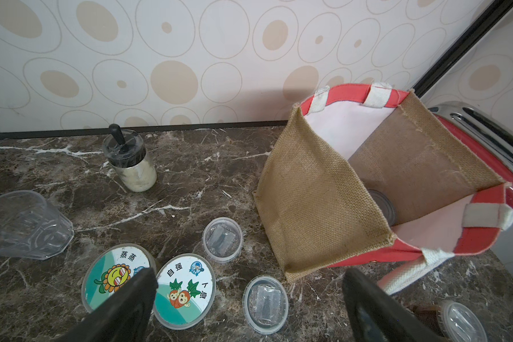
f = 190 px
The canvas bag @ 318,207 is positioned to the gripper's right.
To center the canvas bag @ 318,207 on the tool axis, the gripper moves 9.0 centimeters to the right and 6.5 centimeters down.
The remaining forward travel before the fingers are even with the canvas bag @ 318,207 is 14.0 centimeters.
